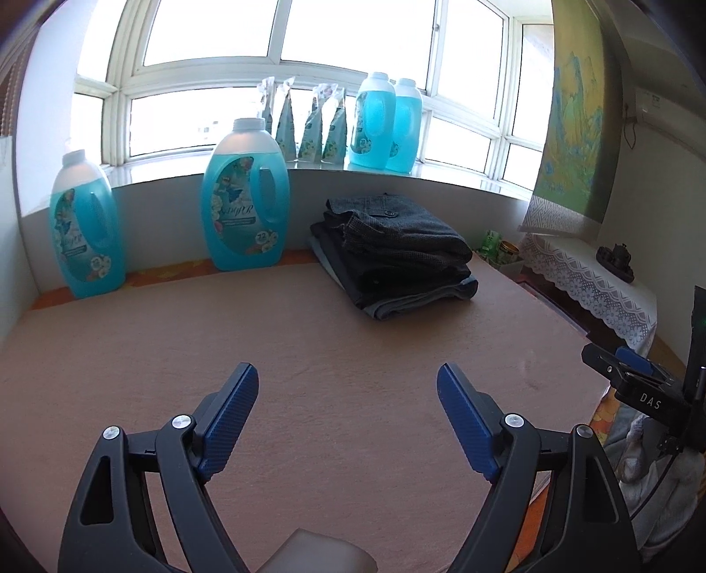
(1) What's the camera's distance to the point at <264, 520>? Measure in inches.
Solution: The distance from the camera to the point at <264, 520> is 6.0 inches.
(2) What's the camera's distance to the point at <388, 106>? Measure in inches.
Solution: The distance from the camera to the point at <388, 106> is 22.3 inches.
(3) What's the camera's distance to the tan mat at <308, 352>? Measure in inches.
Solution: The distance from the camera to the tan mat at <308, 352> is 12.8 inches.
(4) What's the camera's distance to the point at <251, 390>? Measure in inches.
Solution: The distance from the camera to the point at <251, 390> is 4.0 inches.
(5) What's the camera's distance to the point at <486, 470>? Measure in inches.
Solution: The distance from the camera to the point at <486, 470> is 2.4 inches.
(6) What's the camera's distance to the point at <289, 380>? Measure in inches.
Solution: The distance from the camera to the point at <289, 380> is 11.2 inches.
